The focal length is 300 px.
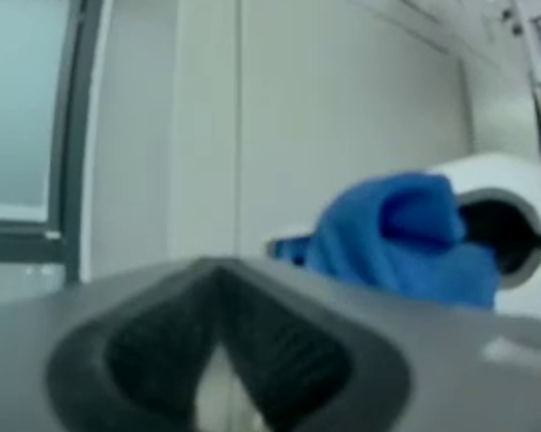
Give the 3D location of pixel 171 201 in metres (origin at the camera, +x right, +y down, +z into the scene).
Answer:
(-0.037, -0.004, 0.113)

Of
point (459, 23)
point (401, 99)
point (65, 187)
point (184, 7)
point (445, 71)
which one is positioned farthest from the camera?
point (65, 187)

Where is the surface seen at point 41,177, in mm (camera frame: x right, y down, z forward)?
(-586, -62, 656)

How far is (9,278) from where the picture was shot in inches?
25.48

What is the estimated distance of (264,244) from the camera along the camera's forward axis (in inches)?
5.62

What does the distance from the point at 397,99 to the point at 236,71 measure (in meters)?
0.14

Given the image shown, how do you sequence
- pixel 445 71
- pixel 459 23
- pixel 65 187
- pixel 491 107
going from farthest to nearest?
pixel 65 187 > pixel 491 107 > pixel 459 23 > pixel 445 71

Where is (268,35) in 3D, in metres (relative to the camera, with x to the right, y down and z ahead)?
(0.002, -0.088, 0.132)

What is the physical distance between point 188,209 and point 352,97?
120 mm

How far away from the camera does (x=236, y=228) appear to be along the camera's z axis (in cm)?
13.2

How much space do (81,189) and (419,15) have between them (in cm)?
75.8

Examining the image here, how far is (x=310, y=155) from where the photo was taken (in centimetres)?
15.5

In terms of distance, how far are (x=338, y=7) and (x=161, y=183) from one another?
0.510ft

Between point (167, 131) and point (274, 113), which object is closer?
point (167, 131)

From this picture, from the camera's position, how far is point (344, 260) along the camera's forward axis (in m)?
0.13

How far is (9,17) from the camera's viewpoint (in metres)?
0.51

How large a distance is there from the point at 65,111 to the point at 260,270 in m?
0.76

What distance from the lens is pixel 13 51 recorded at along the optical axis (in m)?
0.54

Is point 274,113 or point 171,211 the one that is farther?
point 274,113

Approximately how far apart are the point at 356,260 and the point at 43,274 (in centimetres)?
86.0

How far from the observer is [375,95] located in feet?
0.61

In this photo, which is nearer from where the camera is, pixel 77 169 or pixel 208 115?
pixel 208 115

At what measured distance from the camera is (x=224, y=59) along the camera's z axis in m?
0.12
